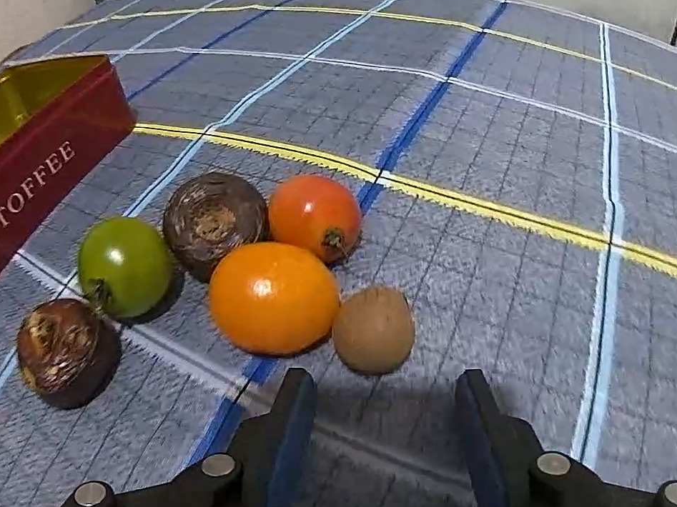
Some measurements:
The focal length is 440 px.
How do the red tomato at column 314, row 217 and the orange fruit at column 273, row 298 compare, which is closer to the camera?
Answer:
the orange fruit
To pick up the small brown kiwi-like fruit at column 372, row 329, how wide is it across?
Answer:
2.4 cm
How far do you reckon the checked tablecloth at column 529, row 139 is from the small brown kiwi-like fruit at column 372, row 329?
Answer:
14.8 cm
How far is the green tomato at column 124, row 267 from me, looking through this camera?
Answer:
12.6 cm
